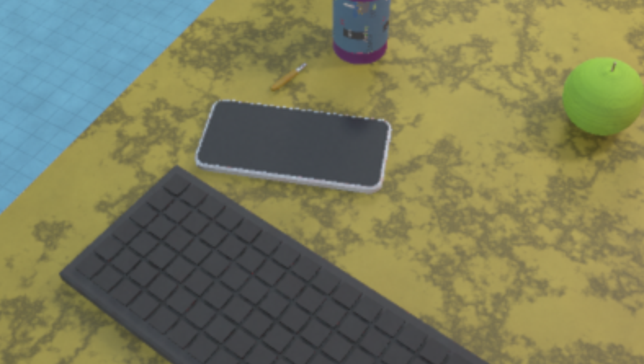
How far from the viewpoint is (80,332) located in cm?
63.4

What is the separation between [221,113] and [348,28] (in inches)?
5.45

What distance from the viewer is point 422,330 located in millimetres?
616

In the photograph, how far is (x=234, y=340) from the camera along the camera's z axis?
0.610 meters

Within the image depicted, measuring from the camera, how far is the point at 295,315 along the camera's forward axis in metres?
0.621

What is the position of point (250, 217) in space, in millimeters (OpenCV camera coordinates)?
(-57, 28, 676)

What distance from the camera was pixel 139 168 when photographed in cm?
72.5

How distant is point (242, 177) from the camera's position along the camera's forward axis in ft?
2.356

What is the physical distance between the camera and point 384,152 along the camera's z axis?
0.722 m

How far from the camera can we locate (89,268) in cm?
64.7

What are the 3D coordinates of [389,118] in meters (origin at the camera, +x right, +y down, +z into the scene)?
(0.060, -0.057, 0.756)

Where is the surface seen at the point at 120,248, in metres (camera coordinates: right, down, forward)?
(-0.155, 0.051, 0.657)

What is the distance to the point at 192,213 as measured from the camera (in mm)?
680
